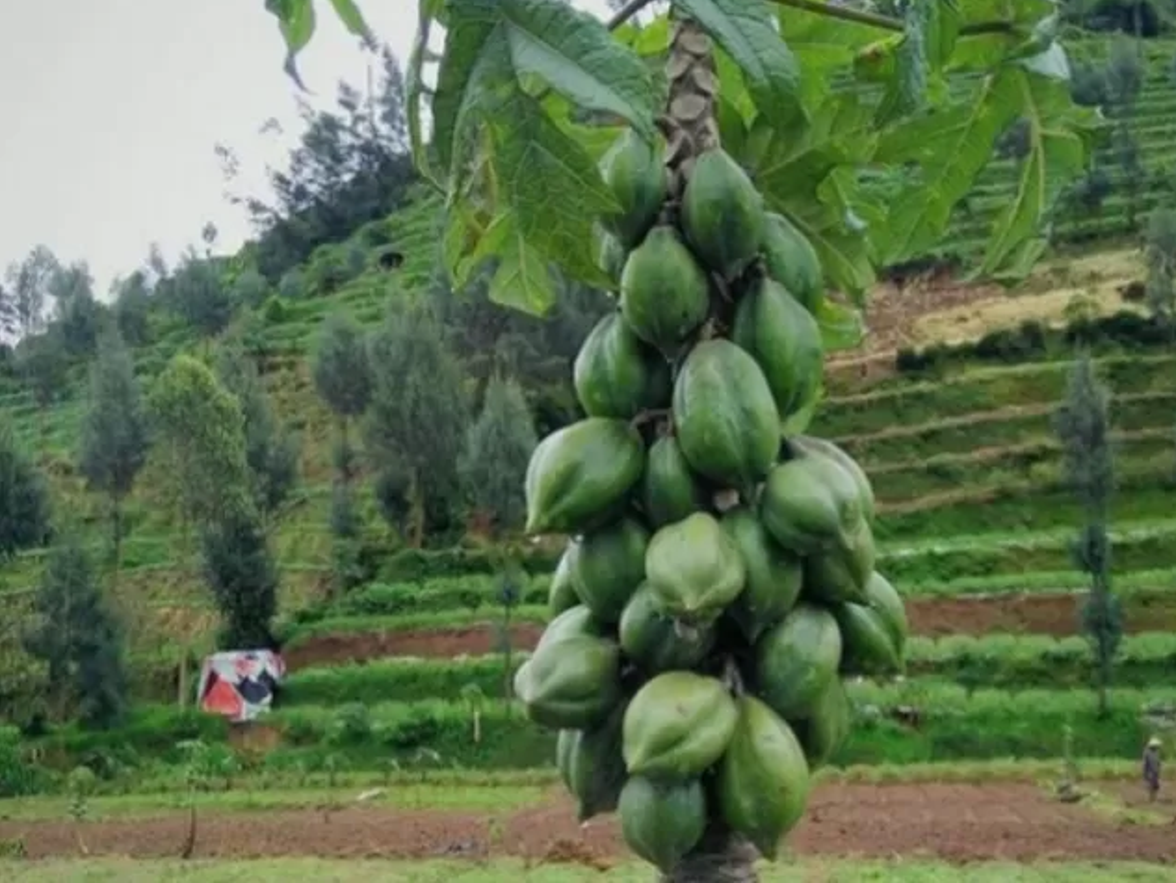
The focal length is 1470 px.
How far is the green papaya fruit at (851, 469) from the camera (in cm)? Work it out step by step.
Endpoints: (791, 436), (876, 507)
Actual size ~ 14.0 cm
Size in the image = sqrt((876 - 791)**2 + (507 - 436)**2) = 111 px
Depth = focal length * actual size / size in the image = 1470 * 14.0 / 111 = 185.4 cm
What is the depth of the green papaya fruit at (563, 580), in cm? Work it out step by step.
Endpoints: (572, 542), (552, 616)
Actual size ~ 10.2 cm
Size in the image = sqrt((572 - 552)**2 + (616 - 542)**2) = 77 px
Depth = focal length * actual size / size in the image = 1470 * 10.2 / 77 = 194.7 cm
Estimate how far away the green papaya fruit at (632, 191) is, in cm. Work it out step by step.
Endpoints: (627, 130), (634, 246)
Actual size ~ 14.3 cm
Size in the image = sqrt((634 - 627)**2 + (246 - 130)**2) = 116 px
Depth = focal length * actual size / size in the image = 1470 * 14.3 / 116 = 181.2 cm
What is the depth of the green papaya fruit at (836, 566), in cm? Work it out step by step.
Endpoints: (860, 520), (860, 603)
Actual size ~ 10.2 cm
Size in the image = 603 - 520 = 83 px
Depth = focal length * actual size / size in the image = 1470 * 10.2 / 83 = 180.7 cm
